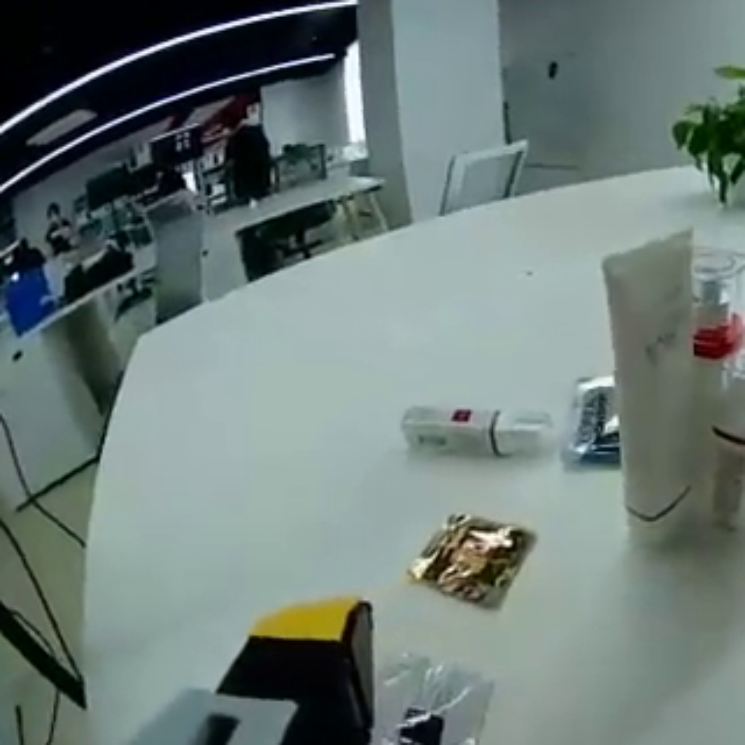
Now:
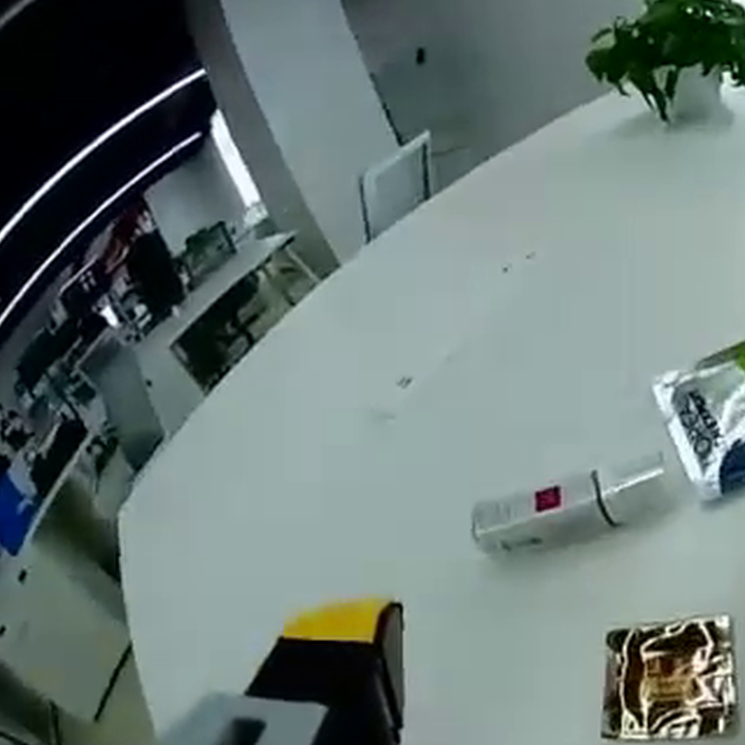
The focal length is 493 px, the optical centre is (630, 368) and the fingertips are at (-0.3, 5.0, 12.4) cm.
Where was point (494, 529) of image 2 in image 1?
[418, 423]
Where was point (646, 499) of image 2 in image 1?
[524, 443]
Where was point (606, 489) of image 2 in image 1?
[500, 425]
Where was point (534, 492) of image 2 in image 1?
[454, 410]
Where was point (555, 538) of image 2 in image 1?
[457, 446]
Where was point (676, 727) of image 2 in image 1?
[460, 589]
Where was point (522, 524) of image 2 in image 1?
[438, 426]
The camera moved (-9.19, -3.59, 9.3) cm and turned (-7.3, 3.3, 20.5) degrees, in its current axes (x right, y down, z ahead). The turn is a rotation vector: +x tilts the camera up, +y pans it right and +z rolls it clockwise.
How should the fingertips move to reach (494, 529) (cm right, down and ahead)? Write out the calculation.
Same point in image 1: (418, 423)
Lens distortion: noticeable, but triangulation still works here
With the camera's turn undone = (418, 423) rotated by (7.3, -3.3, -20.5) degrees = (410, 438)
Disparity in y = 438 - 529 = -91 px
Pixels from centre = 438 - 368 = 70 px
Depth = (focal length · move down - pixels from centre · move ahead) / disparity = (493 · (-3.59) - 70 · 9.3) / (-91) = (-1769.87 - 651) / (-91) = -2420.87 / (-91) = 26.6 cm
Right of the camera ≈ -7.8 cm
Down from the camera ≈ 9.3 cm
Offset = (right, down, depth) - fingertips = (-7.8, 9.3, 26.6) - (-0.3, 5.0, 12.4) = (-7.5, 4.3, 14.2) cm
If I closed now, would that point be between the fingertips? no
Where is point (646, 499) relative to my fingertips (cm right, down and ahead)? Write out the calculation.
Same point in image 1: (524, 443)
Lens distortion: small
With the camera's turn undone = (524, 443) rotated by (7.3, -3.3, -20.5) degrees = (518, 419)
Disparity in x = 518 - 646 = -128 px
Pixels from centre = 518 - 630 = -112 px
Depth = (focal length · move right - pixels from centre · move ahead) / disparity = (493 · (-9.19) - (-112) · 9.3) / (-128) = (-4530.67 - (-1041.6)) / (-128) = -3489.07 / (-128) = 27.3 cm
Right of the camera = (x - centre x) · depth / focal length = (646 - 630) · 27.3 / 493 = 0.9 cm
Down from the camera = (y - centre y) · depth / focal length = (499 - 368) · 27.3 / 493 = 7.3 cm
Offset = (right, down, depth) - fingertips = (0.9, 7.3, 27.3) - (-0.3, 5.0, 12.4) = (1.2, 2.3, 14.9) cm
If I closed now, would that point be between the fingertips? no
